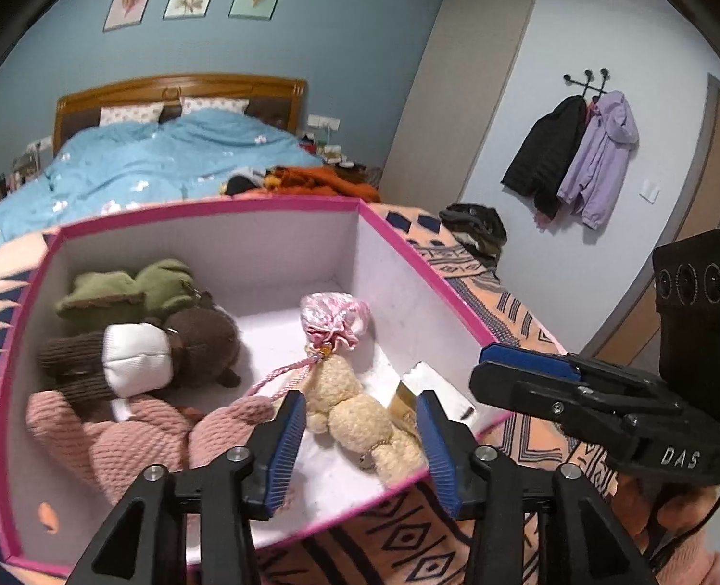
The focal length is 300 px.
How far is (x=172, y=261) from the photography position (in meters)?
0.207

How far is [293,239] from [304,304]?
6.6 cm

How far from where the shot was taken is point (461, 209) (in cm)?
151.0

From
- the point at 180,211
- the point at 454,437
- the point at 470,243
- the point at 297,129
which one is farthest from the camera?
the point at 297,129

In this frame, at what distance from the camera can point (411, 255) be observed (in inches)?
9.43

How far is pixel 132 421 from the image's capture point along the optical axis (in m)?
0.124

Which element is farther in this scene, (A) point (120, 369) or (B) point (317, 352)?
(B) point (317, 352)

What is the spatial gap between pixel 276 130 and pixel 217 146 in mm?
452

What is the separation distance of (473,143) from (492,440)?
1.833 m

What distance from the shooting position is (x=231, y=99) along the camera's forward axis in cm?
140.7

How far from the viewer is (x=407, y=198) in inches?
85.53

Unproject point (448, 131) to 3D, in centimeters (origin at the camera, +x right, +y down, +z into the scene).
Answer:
(58.9, -110.6, 174.2)

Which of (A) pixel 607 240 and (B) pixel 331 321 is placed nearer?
(B) pixel 331 321

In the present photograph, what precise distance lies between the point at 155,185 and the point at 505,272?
5.406ft

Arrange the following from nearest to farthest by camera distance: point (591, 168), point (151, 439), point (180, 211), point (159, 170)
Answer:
point (151, 439)
point (180, 211)
point (159, 170)
point (591, 168)

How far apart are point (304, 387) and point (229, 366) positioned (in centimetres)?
6.3

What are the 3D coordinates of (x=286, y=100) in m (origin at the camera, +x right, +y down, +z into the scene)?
(-0.484, -1.301, 1.645)

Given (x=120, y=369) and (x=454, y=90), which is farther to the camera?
(x=454, y=90)

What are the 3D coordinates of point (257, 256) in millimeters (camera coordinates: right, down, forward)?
(-98, -36, 272)

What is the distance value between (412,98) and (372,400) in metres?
2.422

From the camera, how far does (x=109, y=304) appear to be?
0.153 metres

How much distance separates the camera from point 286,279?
0.311 meters

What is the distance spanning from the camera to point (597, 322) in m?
1.071
